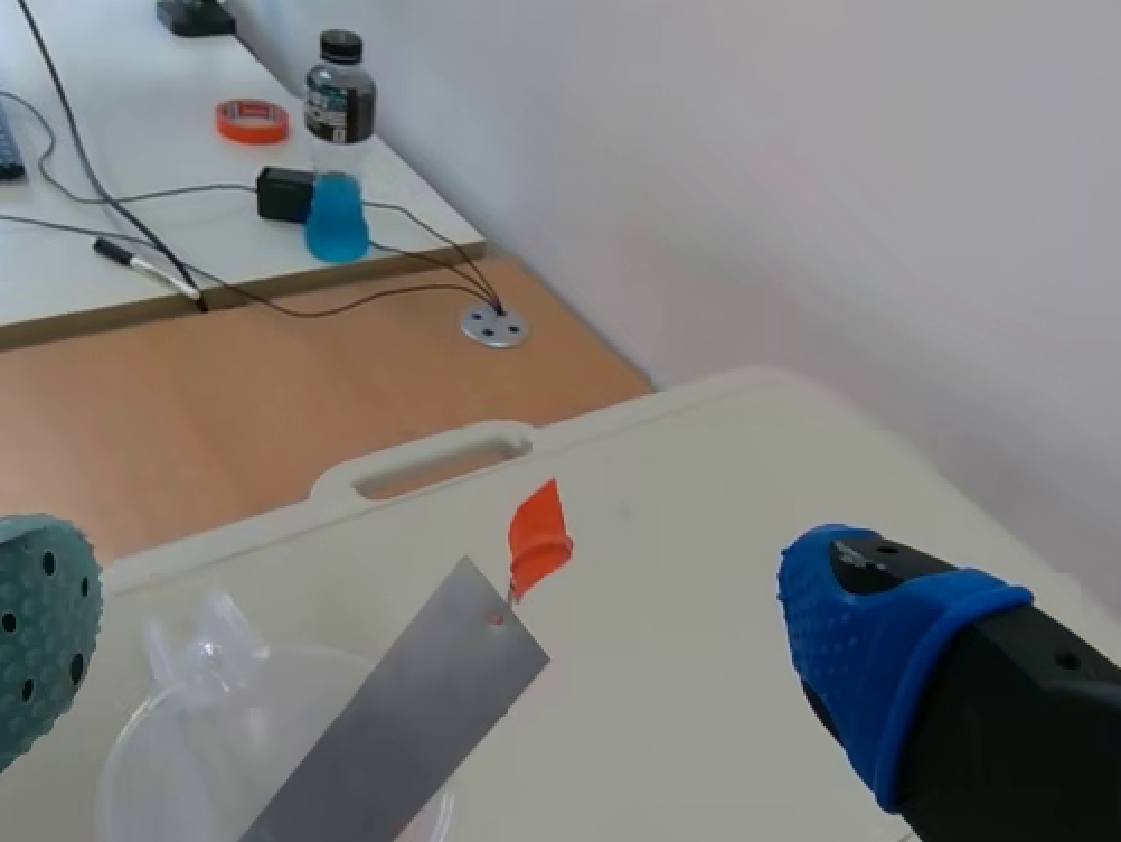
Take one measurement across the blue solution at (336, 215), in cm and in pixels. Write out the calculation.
Actual size ≈ 9.1 cm
Edges: (336, 173), (336, 263)
Apparent size = 263 - 173 = 90 px
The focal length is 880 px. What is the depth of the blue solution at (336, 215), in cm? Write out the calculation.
Depth = focal length · actual size / apparent size = 880 · 9.1 / 90 = 89.0 cm
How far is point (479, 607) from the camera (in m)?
0.247
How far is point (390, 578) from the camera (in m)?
0.399
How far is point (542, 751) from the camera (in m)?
0.355
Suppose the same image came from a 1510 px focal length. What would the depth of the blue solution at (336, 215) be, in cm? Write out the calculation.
Depth = focal length · actual size / apparent size = 1510 · 9.1 / 90 = 152.7 cm
